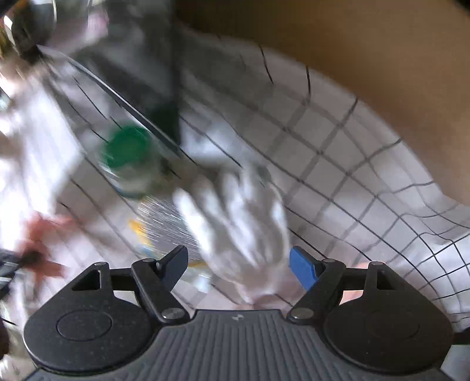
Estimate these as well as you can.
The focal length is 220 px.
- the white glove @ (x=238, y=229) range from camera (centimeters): 22.7
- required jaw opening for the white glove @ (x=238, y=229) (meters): 0.103
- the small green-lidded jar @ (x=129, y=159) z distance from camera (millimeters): 222
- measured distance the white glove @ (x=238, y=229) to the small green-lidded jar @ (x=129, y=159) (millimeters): 145
